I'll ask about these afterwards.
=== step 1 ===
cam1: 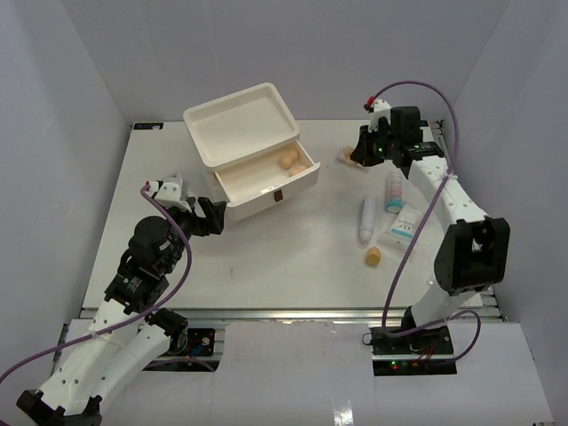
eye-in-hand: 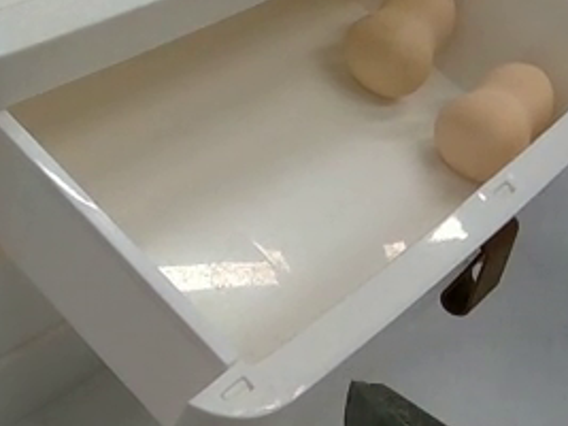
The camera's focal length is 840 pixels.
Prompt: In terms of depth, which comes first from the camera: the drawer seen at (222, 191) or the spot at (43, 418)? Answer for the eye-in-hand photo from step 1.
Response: The drawer seen at (222, 191)

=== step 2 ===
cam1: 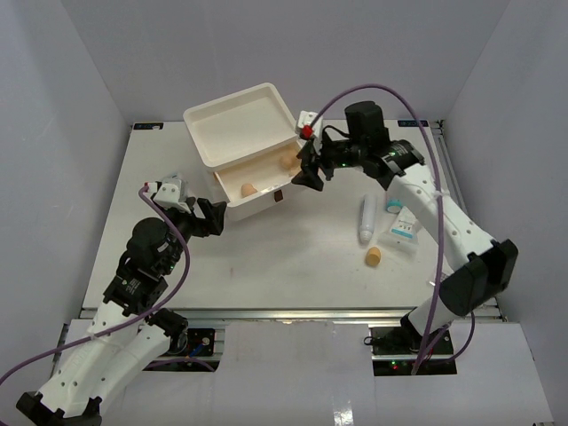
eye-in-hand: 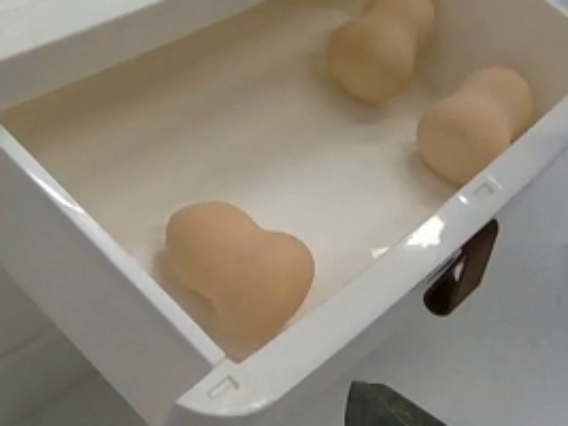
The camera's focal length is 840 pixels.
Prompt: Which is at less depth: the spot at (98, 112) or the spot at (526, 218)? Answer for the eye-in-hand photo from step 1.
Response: The spot at (98, 112)

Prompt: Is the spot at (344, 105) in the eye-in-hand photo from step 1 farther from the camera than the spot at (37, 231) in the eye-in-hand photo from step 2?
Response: Yes

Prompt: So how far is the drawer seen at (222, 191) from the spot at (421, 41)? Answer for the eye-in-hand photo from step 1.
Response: ~11.1cm

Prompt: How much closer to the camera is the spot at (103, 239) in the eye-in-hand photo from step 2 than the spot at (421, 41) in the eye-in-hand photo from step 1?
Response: 14.5cm

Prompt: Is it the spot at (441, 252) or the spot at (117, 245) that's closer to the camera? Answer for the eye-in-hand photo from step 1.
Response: The spot at (117, 245)

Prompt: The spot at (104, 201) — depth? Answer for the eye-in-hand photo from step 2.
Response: ~31.6cm

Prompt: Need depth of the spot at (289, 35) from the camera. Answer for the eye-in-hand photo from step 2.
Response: ~40.7cm

